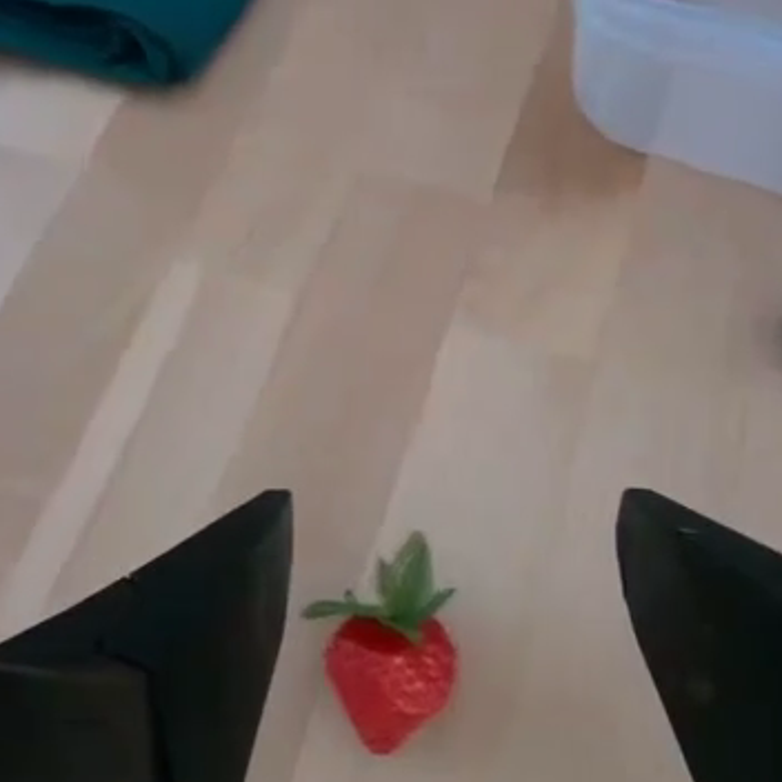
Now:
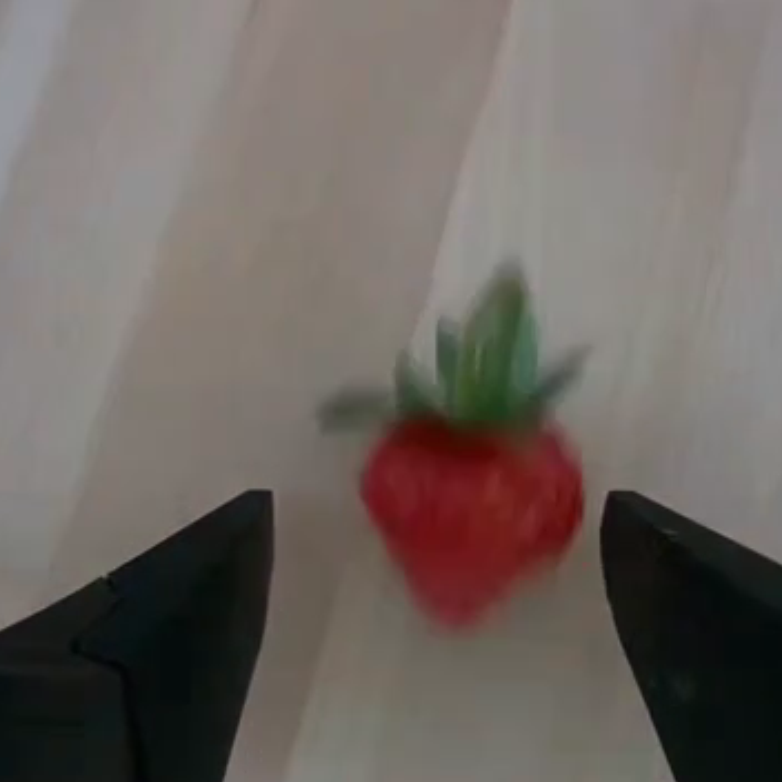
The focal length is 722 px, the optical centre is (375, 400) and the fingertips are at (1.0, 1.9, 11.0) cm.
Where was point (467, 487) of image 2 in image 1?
[389, 664]
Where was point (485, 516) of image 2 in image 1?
[393, 682]
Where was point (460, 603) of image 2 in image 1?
[383, 739]
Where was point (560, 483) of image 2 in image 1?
[437, 663]
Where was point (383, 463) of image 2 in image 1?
[338, 646]
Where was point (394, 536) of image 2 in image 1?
[344, 695]
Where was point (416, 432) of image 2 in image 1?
[359, 627]
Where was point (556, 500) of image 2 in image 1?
[434, 674]
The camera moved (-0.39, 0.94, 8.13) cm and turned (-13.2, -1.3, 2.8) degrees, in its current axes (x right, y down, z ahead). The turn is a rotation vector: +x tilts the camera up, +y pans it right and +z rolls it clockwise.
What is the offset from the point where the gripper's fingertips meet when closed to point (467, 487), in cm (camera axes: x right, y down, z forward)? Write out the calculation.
In image 1: (389, 664)
Lens distortion: small
Without the rotation = (389, 664) rotated by (13.2, 1.3, -2.8) degrees = (413, 486)
Parallax in x = 413 − 467 = -54 px
Pixels from centre = 413 − 375 = 38 px
Depth = (focal length × move right − pixels from centre × move ahead) ÷ parallax = (722 × (-0.39) − 38 × 8.13) ÷ (-54) = (-281.58 − 308.94) ÷ (-54) = -590.52 ÷ (-54) = 10.9 cm
Right of the camera = (x − centre x) × depth ÷ focal length = (467 − 375) × 10.9 ÷ 722 = 1.4 cm
Down from the camera = (y − centre y) × depth ÷ focal length = (487 − 400) × 10.9 ÷ 722 = 1.3 cm
From the fingertips = (right, down, depth) − fingertips = (1.4, 1.3, 10.9) − (1.0, 1.9, 11.0) = (0.4, -0.6, -0.1) cm
Between the fingers? yes
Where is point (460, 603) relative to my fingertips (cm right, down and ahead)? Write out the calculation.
In image 1: (383, 739)
Lens distortion: small
Without the rotation = (383, 739) rotated by (13.2, 1.3, -2.8) degrees = (410, 552)
Parallax in y = 552 − 603 = -51 px
Pixels from centre = 552 − 400 = 152 px
Depth = (focal length × move down − pixels from centre × move ahead) ÷ parallax = (722 × 0.94 − 152 × 8.13) ÷ (-51) = (678.68 − 1235.76) ÷ (-51) = -557.08 ÷ (-51) = 10.9 cm
Right of the camera = (x − centre x) × depth ÷ focal length = (460 − 375) × 10.9 ÷ 722 = 1.3 cm
Down from the camera = (y − centre y) × depth ÷ focal length = (603 − 400) × 10.9 ÷ 722 = 3.1 cm
From the fingertips = (right, down, depth) − fingertips = (1.3, 3.1, 10.9) − (1.0, 1.9, 11.0) = (0.3, 1.2, -0.1) cm
Between the fingers? maybe
